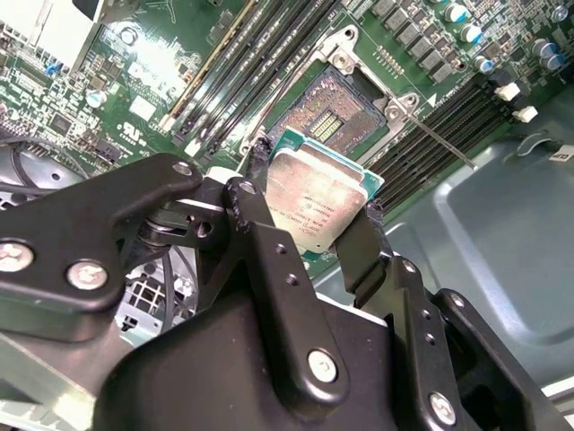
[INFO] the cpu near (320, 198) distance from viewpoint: 5.6 inches
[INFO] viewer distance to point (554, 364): 5.4 inches
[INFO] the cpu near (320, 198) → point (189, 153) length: 4.4 inches
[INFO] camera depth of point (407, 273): 4.6 inches
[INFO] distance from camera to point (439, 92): 8.5 inches
